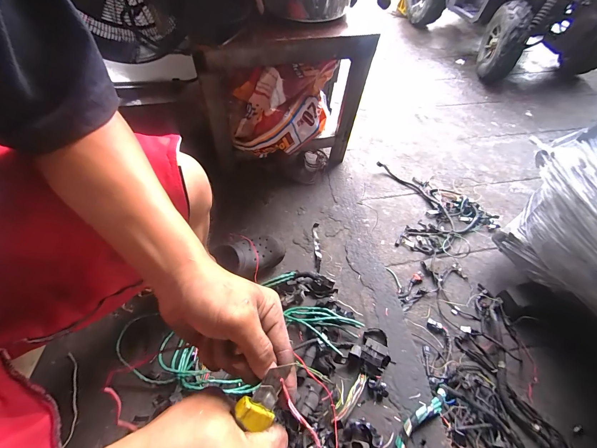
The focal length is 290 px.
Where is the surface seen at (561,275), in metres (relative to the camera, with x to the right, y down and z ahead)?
(0.909, 0.179, 0.992)

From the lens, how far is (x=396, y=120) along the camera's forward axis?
208.8 centimetres

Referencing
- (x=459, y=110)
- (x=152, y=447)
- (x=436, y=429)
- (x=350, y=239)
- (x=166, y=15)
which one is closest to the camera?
(x=152, y=447)

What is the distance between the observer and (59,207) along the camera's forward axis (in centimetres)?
27.8

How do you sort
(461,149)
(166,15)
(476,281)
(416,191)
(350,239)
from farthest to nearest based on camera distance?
(461,149) > (416,191) > (476,281) > (166,15) > (350,239)

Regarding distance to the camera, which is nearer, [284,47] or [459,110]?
[284,47]

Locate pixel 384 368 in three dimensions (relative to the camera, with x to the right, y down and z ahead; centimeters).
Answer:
(21.6, 36.3, 72.3)

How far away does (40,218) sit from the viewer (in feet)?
0.912

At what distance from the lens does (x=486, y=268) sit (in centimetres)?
131.6

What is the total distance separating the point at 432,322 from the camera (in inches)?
44.55

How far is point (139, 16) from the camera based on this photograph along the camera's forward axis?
3.376 feet

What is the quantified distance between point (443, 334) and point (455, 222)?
24.14 inches

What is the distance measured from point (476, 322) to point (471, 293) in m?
0.122

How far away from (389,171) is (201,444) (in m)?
1.675

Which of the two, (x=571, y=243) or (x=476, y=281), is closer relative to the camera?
(x=571, y=243)

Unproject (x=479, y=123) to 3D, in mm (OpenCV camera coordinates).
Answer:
(1294, -720, 2053)

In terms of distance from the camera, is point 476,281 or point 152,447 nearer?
point 152,447

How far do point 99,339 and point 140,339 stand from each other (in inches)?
4.62

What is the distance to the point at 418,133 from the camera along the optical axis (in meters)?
1.972

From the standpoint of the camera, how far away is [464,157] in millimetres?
1824

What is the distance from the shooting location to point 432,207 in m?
1.507

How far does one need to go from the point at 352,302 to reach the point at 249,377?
632 mm

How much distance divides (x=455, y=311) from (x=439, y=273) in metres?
0.171
